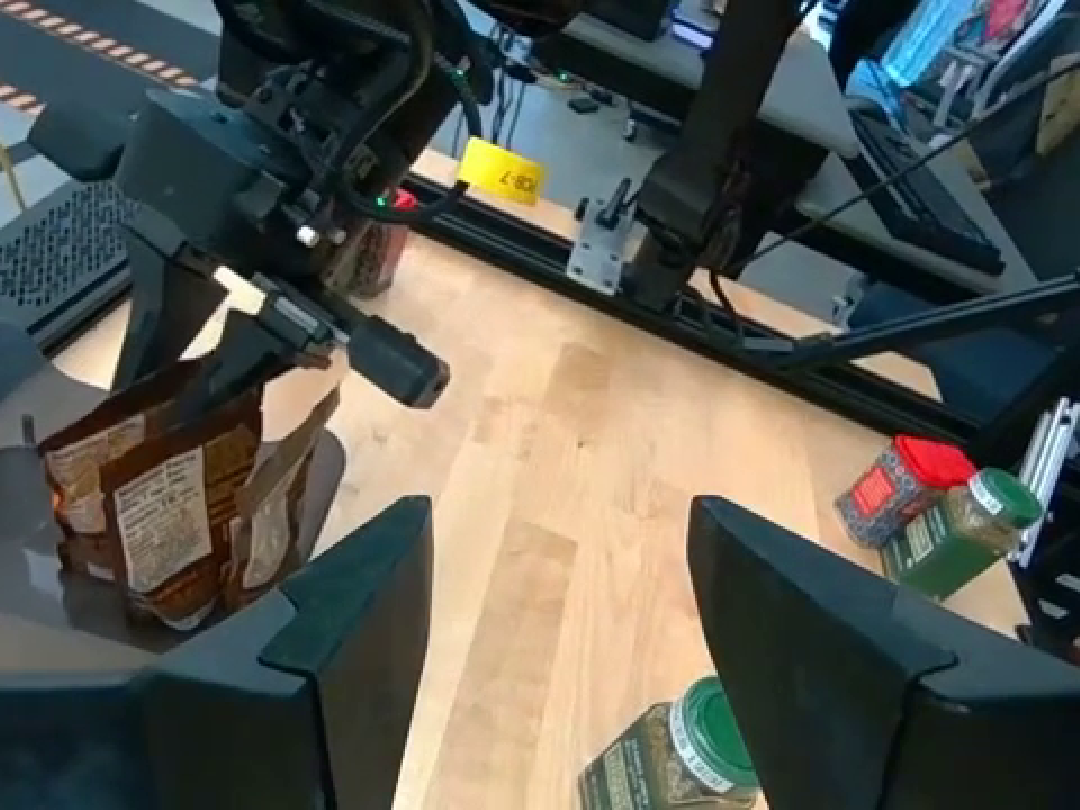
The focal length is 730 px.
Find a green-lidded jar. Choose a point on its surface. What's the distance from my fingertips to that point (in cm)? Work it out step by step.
Where the fingertips would meet: pixel (559, 539), depth ≈ 11.0 cm
Green-lidded jar: pixel (964, 532), depth ≈ 49.9 cm
Forward = object depth − fingertip depth = 49.9 − 11.0 = 38.9 cm
Right of the fingertips ≈ 31.6 cm
Down from the fingertips ≈ 6.4 cm
Straight-line distance = √(forward² + right² + down²) = √(38.9² + 31.6² + 6.4²) = 50.5 cm
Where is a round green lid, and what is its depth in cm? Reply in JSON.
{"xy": [1018, 509], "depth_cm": 48.4}
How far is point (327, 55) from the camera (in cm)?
25.9
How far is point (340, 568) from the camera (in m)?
0.08
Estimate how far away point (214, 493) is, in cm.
31.9
